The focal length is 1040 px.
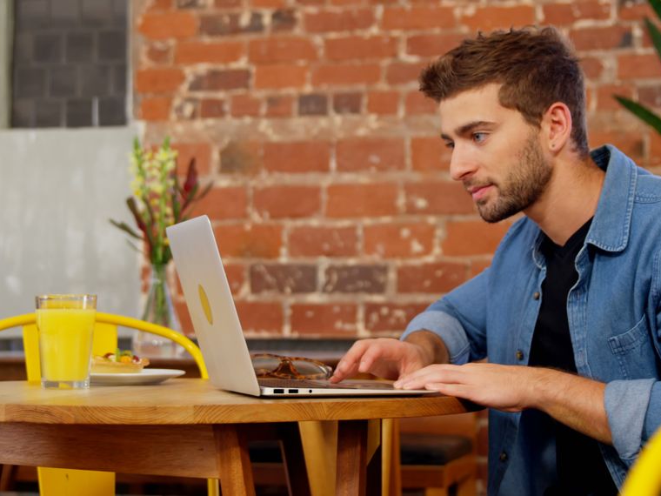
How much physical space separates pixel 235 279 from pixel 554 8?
131 centimetres

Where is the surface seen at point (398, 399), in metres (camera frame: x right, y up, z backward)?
(0.09, -0.19, -1.30)

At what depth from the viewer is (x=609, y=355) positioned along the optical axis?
1.58 metres

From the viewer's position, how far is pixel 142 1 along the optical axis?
11.3 ft

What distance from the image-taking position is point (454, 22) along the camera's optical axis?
326cm

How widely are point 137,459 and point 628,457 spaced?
63 centimetres

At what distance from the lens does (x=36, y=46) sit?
367 centimetres

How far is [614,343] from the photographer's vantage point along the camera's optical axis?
5.17 ft

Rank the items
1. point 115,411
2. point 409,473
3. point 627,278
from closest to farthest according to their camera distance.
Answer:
point 115,411 < point 627,278 < point 409,473

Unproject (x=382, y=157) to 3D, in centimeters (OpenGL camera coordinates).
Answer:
(16, 29, -329)

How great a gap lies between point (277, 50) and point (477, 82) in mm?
1739

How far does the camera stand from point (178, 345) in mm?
2906

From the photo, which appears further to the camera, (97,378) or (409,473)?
(409,473)

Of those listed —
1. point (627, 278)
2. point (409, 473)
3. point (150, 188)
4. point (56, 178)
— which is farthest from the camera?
point (56, 178)

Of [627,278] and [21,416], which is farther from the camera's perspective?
[627,278]

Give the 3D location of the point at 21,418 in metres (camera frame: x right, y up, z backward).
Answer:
(-0.37, -0.20, -1.25)

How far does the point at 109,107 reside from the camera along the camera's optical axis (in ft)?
11.9

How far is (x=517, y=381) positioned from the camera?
4.50 feet

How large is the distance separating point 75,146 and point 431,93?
205cm

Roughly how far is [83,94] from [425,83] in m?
2.13

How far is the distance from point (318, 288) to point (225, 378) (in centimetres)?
185

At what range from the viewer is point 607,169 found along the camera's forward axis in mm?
1711

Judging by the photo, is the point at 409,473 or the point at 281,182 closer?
the point at 409,473
